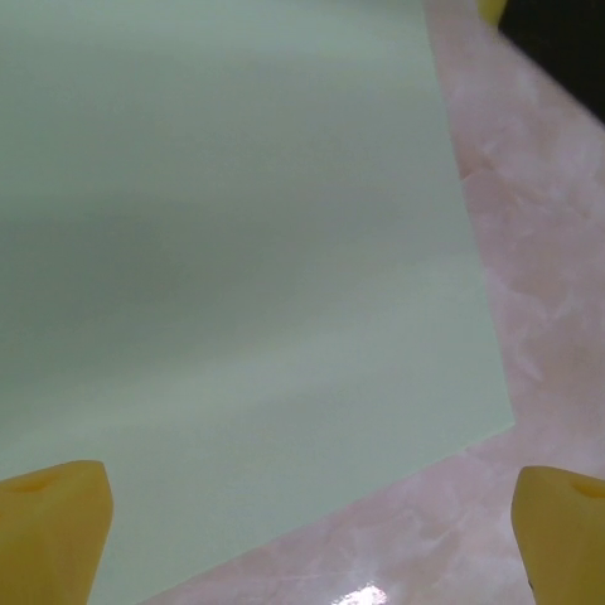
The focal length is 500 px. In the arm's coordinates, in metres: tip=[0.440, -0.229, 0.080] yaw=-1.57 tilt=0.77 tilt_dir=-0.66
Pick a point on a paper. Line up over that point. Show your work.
Paper: at (197, 274)
Spot straight below the gripper: (207, 445)
Offset right in the picture ~ -0.005 m
Offset up in the picture ~ 0.050 m
Picture right, in the arm's axes = (cos(yaw), sin(yaw)) = (cos(-1.57), sin(-1.57)) = (0.001, -1.000)
Picture up, in the arm's axes = (-sin(yaw), cos(yaw)) = (1.000, 0.001)
Move = offset right * picture right + offset up * picture up = -0.005 * (0.001, -1.000) + 0.050 * (1.000, 0.001) = (0.050, 0.005) m
New position = tip + move = (0.440, -0.229) + (0.050, 0.005) = (0.490, -0.224) m
Distance to move = sqrt(0.050**2 + 0.005**2) = 0.050 m
Lined up before moving (within 0.02 m)? 0.050 >= 0.02, so no
